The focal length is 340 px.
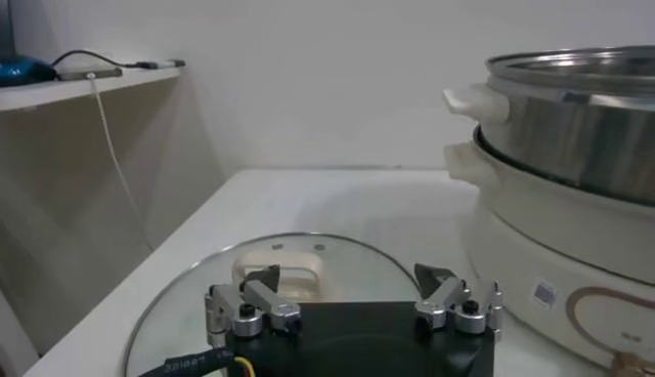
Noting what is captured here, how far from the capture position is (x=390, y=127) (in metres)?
0.633

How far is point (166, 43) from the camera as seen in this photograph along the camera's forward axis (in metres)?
0.641

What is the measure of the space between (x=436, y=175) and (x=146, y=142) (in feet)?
2.016

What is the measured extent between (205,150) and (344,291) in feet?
1.636

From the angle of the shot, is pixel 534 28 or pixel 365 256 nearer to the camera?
pixel 365 256

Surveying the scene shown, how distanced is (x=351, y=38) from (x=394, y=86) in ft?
0.367

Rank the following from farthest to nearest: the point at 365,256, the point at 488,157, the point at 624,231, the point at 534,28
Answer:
the point at 534,28 → the point at 365,256 → the point at 488,157 → the point at 624,231

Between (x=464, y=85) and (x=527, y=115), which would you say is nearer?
(x=527, y=115)

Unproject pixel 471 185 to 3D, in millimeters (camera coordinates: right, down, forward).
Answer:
(240, -10, 573)

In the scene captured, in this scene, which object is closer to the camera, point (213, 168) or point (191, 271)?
point (191, 271)

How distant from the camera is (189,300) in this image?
1.190 feet

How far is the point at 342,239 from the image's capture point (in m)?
0.437

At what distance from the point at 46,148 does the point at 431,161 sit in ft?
2.806

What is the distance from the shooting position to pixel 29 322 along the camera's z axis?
104.8cm

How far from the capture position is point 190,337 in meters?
0.317

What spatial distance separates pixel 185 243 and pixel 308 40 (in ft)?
1.305

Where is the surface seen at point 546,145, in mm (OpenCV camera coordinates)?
(154, -33, 238)

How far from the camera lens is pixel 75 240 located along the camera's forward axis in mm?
872

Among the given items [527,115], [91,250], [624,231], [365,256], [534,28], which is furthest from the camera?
[91,250]

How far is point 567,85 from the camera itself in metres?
0.212

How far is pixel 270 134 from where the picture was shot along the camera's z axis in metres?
0.680

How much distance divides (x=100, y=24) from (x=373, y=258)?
0.688 meters

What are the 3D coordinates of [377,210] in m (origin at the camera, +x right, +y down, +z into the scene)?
(0.071, 0.029, 0.517)
